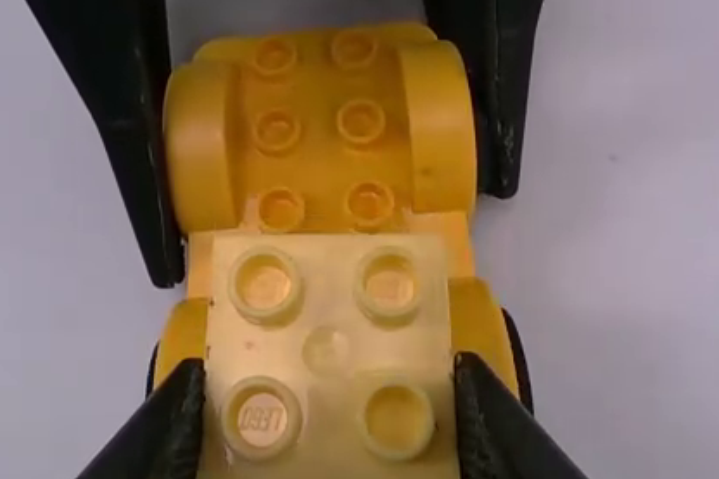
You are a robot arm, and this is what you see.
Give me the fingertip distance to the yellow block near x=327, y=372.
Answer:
1.0 centimetres.
